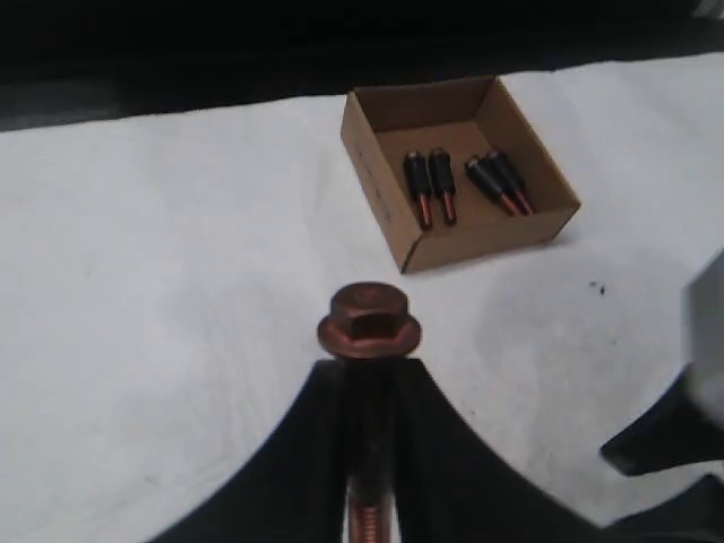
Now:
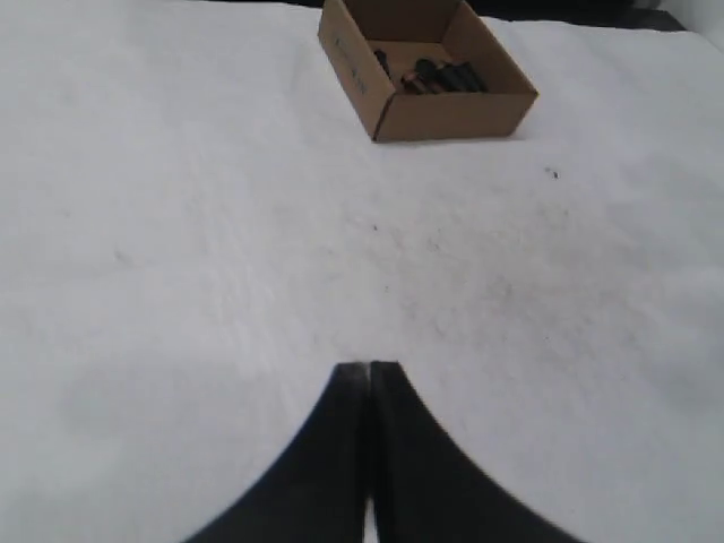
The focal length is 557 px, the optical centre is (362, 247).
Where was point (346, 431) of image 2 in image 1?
on the gripper
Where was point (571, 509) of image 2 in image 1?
out of view
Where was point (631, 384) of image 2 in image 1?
out of view
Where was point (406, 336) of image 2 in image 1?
out of view
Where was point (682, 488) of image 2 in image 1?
out of view
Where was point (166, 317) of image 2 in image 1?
out of view
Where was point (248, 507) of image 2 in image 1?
on the gripper
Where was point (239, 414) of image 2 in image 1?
out of view
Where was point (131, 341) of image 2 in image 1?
out of view
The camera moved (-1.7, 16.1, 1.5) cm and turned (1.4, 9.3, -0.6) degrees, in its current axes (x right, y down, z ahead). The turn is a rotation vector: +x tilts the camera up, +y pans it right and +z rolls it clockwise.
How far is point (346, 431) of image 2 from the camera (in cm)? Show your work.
In image 1: it moves with the camera, so can't triangulate
Depth ≈ 8.7 cm
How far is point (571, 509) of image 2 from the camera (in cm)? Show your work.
In image 1: out of view, so can't triangulate
Depth ≈ 27.4 cm
